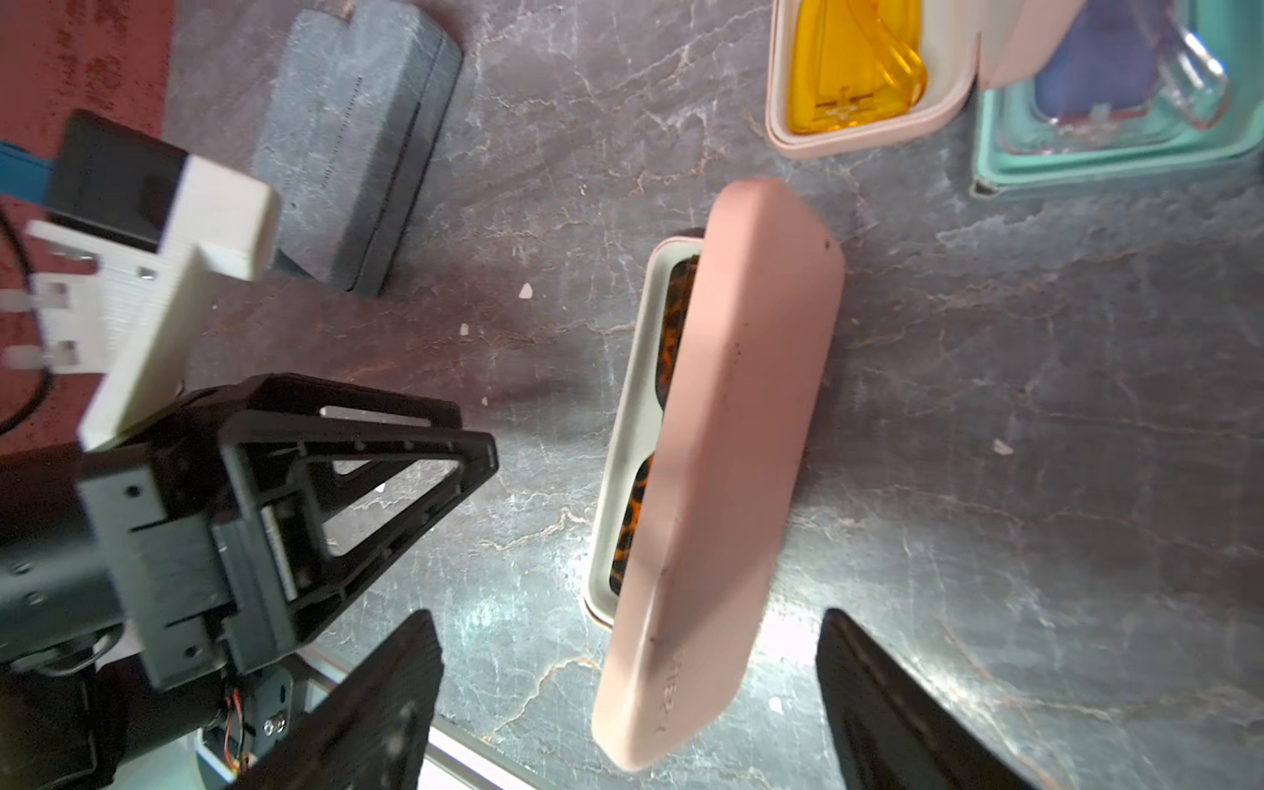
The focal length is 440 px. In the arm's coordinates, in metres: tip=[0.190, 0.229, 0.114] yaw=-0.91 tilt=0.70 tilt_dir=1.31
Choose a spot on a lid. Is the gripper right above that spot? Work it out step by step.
Lid: pixel (765, 297)
Where the gripper would land: (673, 597)
Gap right in the image ≈ 0.023 m
Gap up in the image ≈ 0.077 m
Image right, in the arm's axes = (cos(yaw), sin(yaw)) = (cos(-0.91), sin(-0.91)) = (0.614, -0.790)
Image up, in the arm's axes = (-sin(yaw), cos(yaw)) = (0.790, 0.614)
Move = gap right * image right + gap up * image up = 0.023 * (0.614, -0.790) + 0.077 * (0.790, 0.614) = (0.075, 0.029) m
Target = tip + move = (0.190, 0.229) + (0.075, 0.029) = (0.265, 0.258) m
Length of the move = sqrt(0.075^2 + 0.029^2) = 0.080 m
Lined up (within 0.02 m)? 0.080 >= 0.02, so no
